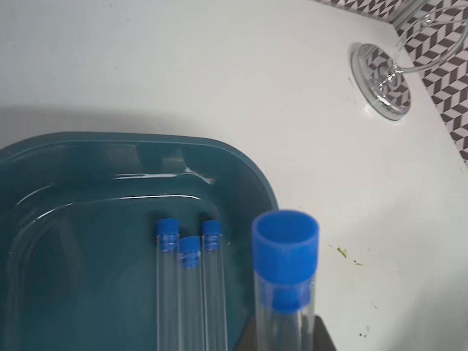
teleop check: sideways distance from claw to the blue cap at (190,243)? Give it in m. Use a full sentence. Laterally, the blue cap at (190,243) lies away from the gripper tips by 0.062 m left.
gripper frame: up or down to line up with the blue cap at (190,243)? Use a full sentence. In the gripper's frame, the vertical direction toward the blue cap at (190,243) is down.
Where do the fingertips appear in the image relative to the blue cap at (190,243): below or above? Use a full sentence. The fingertips appear below the blue cap at (190,243) in the image.
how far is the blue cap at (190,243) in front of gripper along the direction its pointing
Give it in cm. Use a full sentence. Depth-wise, along the approach, the blue cap at (190,243) lies in front of the fingers by 10.6 cm.
